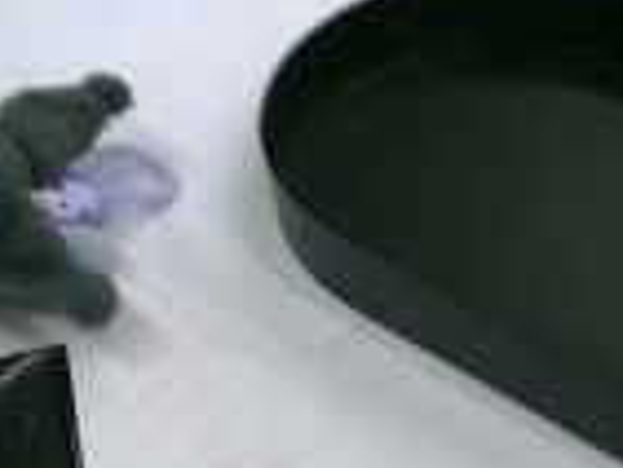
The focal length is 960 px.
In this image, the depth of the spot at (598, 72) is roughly 14 inches.
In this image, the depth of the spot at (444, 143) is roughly 13 inches.
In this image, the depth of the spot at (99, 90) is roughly 12 inches.
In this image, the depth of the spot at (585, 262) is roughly 11 inches.
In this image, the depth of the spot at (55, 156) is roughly 12 inches.
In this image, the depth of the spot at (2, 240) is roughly 11 inches.
